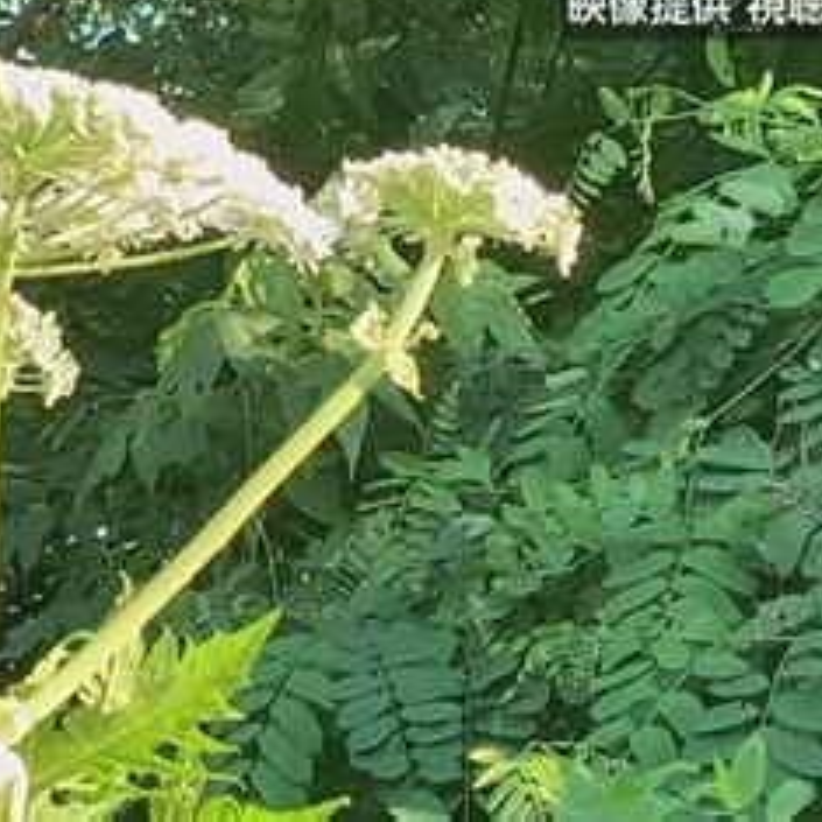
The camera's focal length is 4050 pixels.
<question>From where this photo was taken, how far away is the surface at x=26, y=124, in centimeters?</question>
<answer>Around 190.5 cm.</answer>
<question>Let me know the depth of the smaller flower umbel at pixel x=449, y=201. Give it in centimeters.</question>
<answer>Around 205.3 cm.</answer>
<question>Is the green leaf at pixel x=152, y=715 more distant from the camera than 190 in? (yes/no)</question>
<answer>No.</answer>
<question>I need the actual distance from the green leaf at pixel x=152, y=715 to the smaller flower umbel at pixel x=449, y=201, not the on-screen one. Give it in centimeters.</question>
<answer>Around 30.3 cm.</answer>
